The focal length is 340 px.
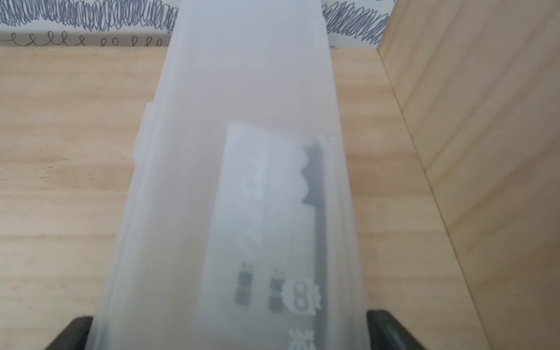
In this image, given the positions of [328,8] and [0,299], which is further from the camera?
[328,8]

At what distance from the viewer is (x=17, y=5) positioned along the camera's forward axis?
23.7 cm

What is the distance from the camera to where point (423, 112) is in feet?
0.49

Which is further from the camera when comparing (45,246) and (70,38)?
(70,38)

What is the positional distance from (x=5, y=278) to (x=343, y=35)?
0.27 m

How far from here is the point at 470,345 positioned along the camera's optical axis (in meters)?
0.12

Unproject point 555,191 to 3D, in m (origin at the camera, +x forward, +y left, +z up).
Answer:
(0.097, -0.067, -0.003)

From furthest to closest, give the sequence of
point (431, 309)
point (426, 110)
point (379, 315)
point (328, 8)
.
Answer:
point (328, 8), point (426, 110), point (431, 309), point (379, 315)

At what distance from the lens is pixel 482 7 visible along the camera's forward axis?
0.12 meters

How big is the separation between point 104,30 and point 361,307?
0.28 meters

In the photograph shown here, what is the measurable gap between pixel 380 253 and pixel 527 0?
0.272 feet

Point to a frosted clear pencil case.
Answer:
(245,78)

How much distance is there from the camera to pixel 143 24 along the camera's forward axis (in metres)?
0.26

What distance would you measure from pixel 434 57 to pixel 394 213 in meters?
0.06

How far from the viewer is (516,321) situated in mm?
111

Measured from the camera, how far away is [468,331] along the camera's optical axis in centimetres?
12.2

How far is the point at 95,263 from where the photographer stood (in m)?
0.11

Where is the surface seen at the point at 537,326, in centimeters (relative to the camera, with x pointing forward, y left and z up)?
(10.5, -6.5, -3.6)
